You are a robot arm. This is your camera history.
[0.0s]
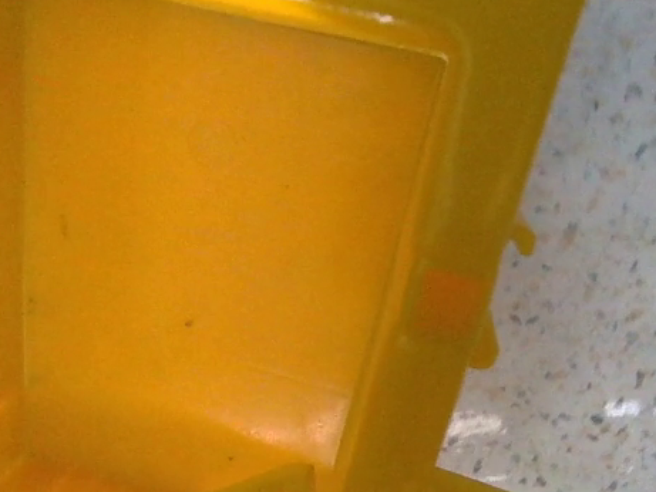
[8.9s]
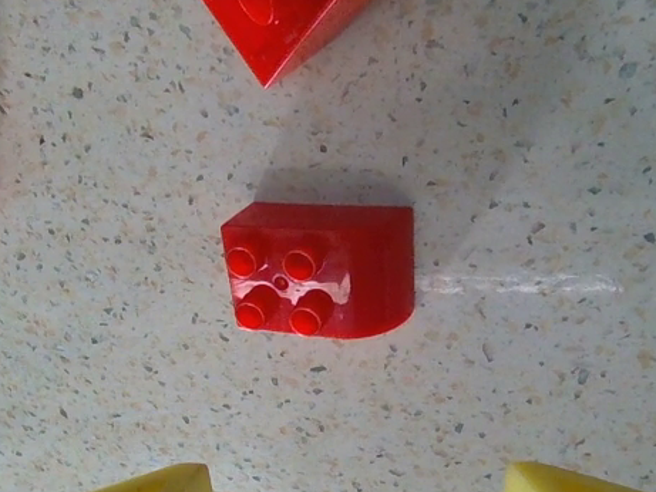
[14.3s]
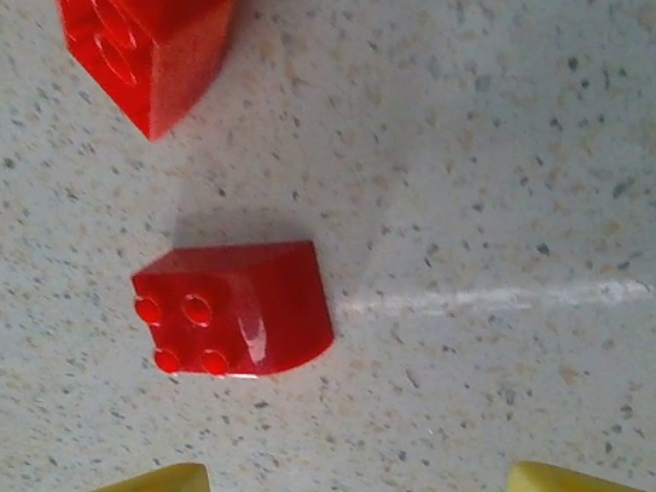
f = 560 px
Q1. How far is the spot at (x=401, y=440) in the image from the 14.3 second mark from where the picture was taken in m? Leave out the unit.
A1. 0.165

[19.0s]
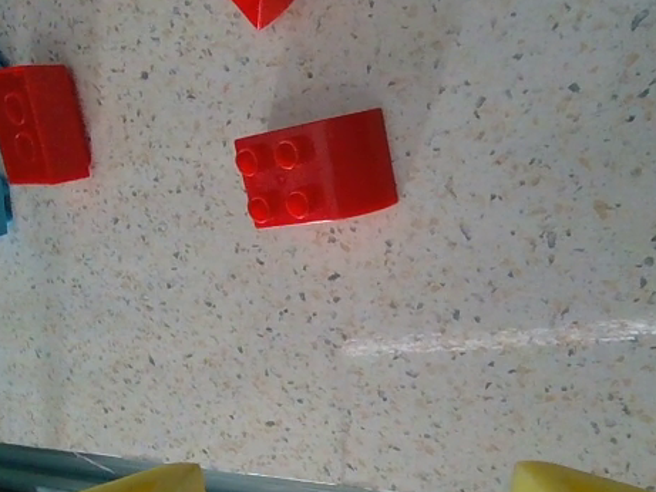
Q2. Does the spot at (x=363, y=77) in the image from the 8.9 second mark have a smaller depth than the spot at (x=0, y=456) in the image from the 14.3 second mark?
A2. yep

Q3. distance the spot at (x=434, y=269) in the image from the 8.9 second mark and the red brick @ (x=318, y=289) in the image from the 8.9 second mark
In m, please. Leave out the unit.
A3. 0.034

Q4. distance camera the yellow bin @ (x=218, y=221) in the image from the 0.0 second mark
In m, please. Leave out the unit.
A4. 0.126

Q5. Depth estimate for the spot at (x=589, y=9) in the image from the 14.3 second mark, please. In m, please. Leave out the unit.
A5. 0.107

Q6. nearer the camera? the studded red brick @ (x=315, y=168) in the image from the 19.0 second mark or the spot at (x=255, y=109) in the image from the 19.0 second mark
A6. studded red brick @ (x=315, y=168) in the image from the 19.0 second mark

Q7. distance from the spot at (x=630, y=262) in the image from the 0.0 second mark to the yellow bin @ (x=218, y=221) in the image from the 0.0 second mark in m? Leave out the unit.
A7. 0.096

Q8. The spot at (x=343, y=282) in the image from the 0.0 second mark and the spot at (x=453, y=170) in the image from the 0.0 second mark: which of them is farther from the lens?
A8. spot at (x=343, y=282) in the image from the 0.0 second mark

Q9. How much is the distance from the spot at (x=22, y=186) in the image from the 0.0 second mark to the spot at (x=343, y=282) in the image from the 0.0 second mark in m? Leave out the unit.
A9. 0.078

